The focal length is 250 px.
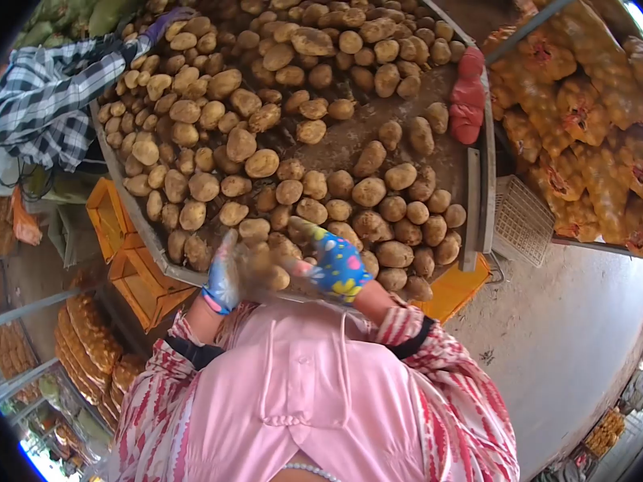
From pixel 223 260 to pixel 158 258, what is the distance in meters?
0.247

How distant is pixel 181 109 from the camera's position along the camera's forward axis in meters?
0.405

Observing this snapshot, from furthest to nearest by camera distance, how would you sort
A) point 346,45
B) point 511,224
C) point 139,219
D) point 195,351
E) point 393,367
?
point 511,224
point 139,219
point 346,45
point 195,351
point 393,367

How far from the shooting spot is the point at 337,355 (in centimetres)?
25.6

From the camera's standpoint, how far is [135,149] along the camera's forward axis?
417 millimetres

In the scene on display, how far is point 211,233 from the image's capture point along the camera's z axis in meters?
0.518

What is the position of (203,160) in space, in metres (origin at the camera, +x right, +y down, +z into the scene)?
(-0.254, -0.170, 0.466)

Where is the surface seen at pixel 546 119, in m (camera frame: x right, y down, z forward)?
(1.149, -0.626, 0.743)

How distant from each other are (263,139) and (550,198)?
5.593ft

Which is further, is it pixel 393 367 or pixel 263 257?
pixel 263 257

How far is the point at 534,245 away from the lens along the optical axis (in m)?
1.085

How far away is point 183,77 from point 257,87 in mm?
183

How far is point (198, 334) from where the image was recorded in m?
0.354

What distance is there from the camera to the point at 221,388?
0.657 feet

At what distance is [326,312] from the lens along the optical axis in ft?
1.274

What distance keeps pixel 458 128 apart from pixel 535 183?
1.281 metres

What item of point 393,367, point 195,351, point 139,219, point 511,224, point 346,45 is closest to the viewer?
point 393,367

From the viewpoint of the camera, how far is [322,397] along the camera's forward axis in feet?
0.669

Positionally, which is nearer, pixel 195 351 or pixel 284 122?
pixel 195 351

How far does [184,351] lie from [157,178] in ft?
1.224

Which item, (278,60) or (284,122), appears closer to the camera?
(278,60)

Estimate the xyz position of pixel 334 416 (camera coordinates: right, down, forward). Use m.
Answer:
(0.010, 0.161, 0.184)

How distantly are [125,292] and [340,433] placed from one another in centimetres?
104.3
